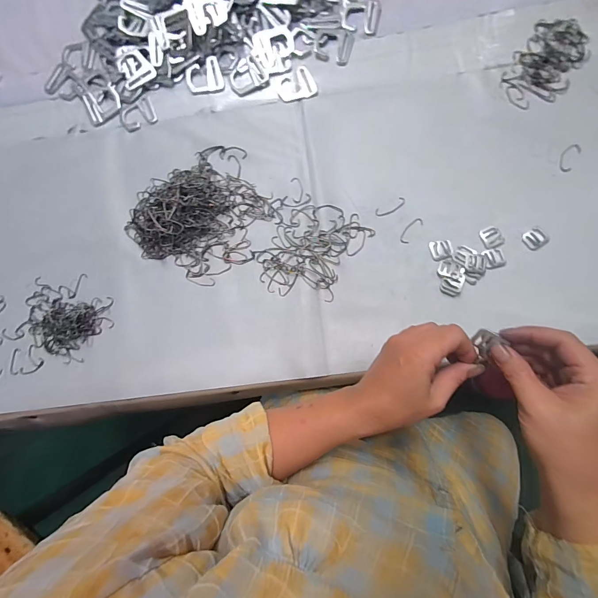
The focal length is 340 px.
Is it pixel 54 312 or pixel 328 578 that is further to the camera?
pixel 54 312

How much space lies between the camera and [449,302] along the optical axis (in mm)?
403

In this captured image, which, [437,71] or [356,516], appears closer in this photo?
[356,516]

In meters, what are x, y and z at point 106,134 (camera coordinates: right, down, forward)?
(-0.278, -0.238, 0.484)

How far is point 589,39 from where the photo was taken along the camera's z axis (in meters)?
0.427

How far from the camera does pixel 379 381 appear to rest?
11.76 inches

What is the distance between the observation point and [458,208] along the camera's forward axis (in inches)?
16.50

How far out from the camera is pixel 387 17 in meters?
0.461

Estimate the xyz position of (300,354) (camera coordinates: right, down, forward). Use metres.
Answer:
(0.001, 0.068, 0.413)

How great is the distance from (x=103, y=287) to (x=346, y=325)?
1.074ft

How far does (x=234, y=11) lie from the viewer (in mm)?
463

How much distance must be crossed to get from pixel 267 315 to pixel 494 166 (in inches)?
13.45

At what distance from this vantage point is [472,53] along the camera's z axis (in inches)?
17.35

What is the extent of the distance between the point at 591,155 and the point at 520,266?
0.166 m

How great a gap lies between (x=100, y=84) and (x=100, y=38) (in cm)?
7.2

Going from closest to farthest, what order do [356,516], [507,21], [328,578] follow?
[328,578] < [356,516] < [507,21]

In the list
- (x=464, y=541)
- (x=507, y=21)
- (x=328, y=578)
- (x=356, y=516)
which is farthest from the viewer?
(x=507, y=21)

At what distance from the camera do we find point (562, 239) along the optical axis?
1.299 feet

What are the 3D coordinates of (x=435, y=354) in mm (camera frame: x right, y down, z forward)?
(114, 46, 279)

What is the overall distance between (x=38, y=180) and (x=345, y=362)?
49.0cm

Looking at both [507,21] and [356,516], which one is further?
[507,21]

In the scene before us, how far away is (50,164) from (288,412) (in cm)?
47.9

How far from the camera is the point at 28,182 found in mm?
470
